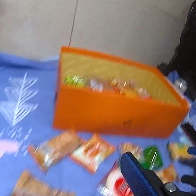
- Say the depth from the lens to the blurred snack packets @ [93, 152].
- 11.8 inches
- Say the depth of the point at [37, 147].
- 10.9 inches
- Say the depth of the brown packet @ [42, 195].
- 7.4 inches
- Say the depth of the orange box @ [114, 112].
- 12.7 inches
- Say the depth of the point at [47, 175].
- 9.5 inches
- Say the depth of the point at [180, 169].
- 13.9 inches
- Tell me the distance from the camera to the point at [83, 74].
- 19.7 inches
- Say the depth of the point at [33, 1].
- 16.3 inches
